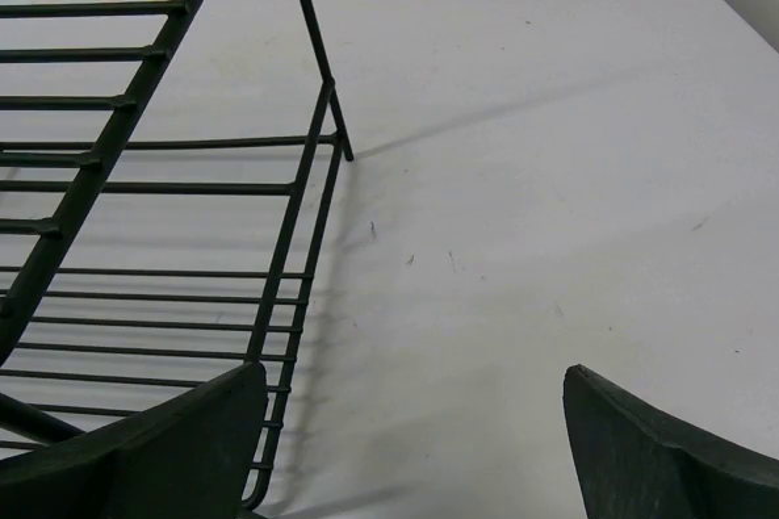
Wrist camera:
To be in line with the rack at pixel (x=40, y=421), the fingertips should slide 6.8 cm left.
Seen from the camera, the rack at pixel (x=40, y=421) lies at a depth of 9.7 cm.
